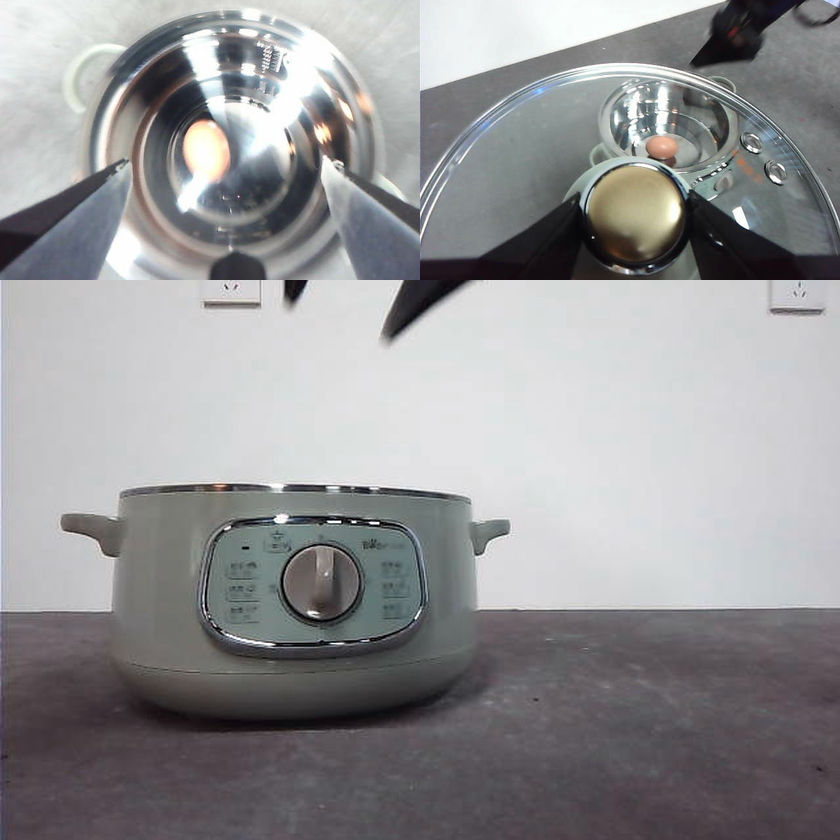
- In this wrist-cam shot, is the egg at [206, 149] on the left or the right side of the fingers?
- left
